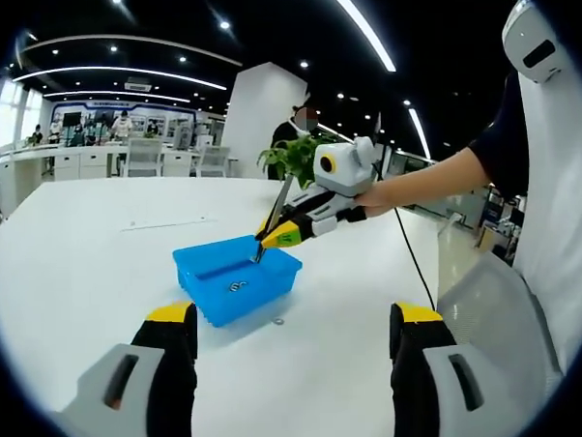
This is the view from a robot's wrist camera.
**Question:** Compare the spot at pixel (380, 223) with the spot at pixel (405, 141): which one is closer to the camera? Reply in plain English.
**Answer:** The spot at pixel (380, 223) sits closer.

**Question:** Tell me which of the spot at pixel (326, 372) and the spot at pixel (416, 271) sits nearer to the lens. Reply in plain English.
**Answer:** Pretty sure it's the spot at pixel (326, 372).

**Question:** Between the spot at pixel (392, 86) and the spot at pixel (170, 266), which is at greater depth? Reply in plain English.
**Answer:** It's the spot at pixel (392, 86).

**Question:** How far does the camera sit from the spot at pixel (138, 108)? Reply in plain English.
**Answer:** It's 3.868 meters away.

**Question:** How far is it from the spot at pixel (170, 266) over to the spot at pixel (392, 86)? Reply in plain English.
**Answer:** Straight line: 4.211 meters.

